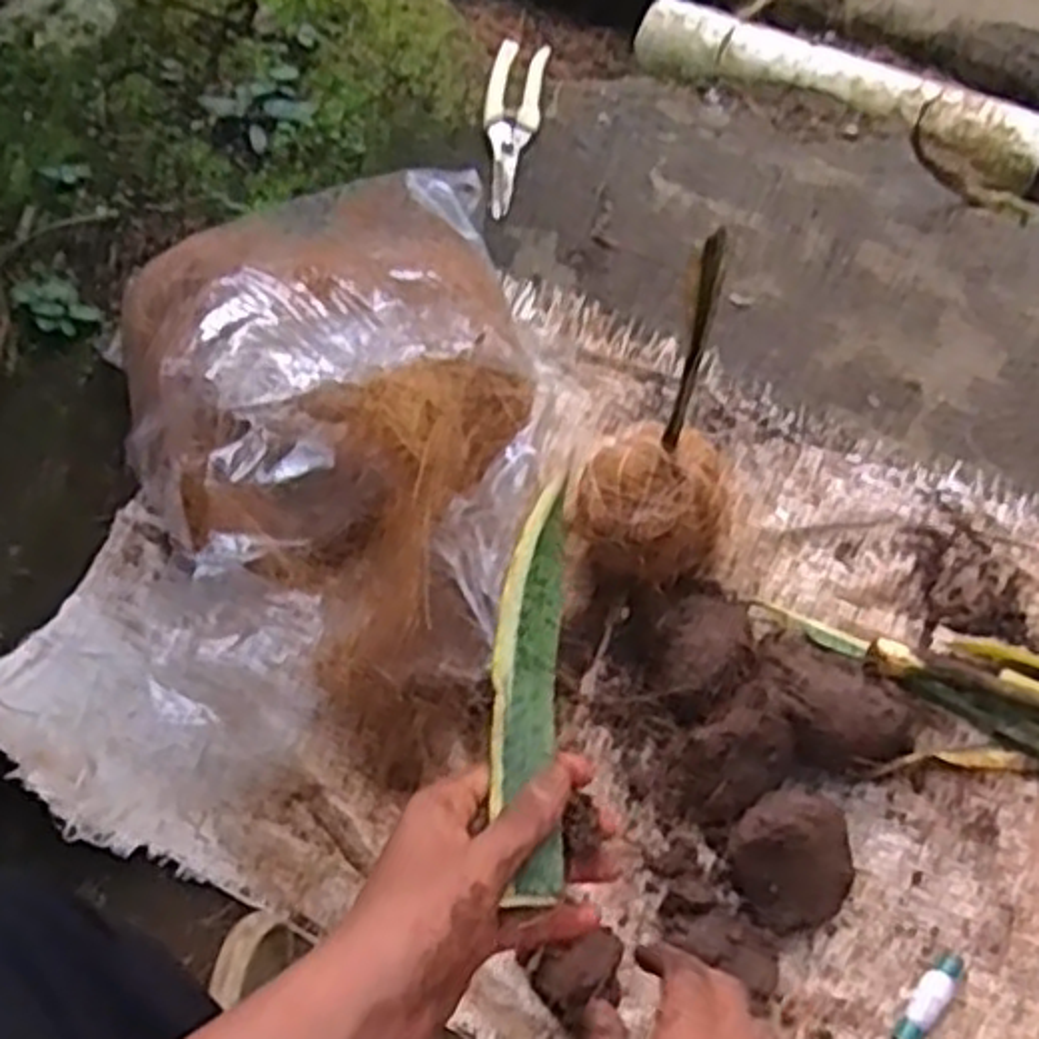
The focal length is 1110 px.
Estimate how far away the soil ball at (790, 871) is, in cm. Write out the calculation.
Opposite edges: (786, 788), (786, 935)
True span across the view ≈ 8.5 cm
Apparent span = 935 − 788 = 147 px
Depth = focal length × true span / apparent span = 1110 × 8.5 / 147 = 64.2 cm
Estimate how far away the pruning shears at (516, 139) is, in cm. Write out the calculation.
Opposite edges: (518, 43), (493, 220)
True span across the view ≈ 15.5 cm
Apparent span = √((518 − 493)² + (220 − 43)²) = 179 px
Depth = focal length × true span / apparent span = 1110 × 15.5 / 179 = 96.1 cm
